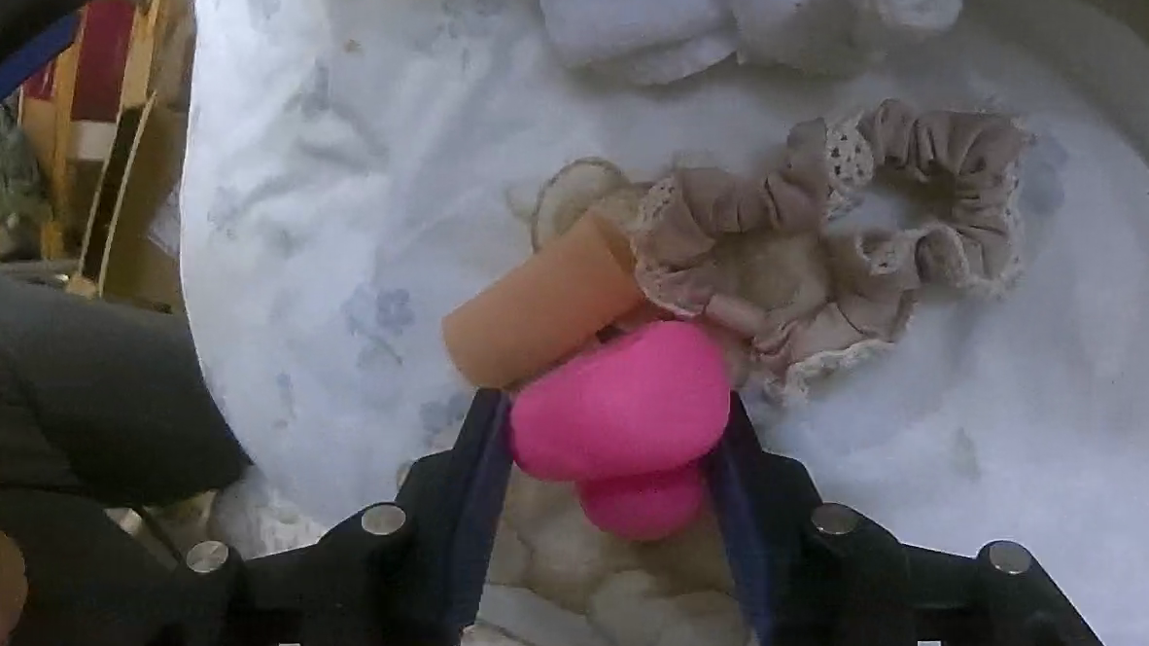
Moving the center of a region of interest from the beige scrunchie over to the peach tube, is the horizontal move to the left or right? left
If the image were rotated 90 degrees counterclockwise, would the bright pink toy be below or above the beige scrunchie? below
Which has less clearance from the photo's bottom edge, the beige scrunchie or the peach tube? the peach tube
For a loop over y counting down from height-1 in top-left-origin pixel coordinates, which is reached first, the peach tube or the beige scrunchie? the peach tube
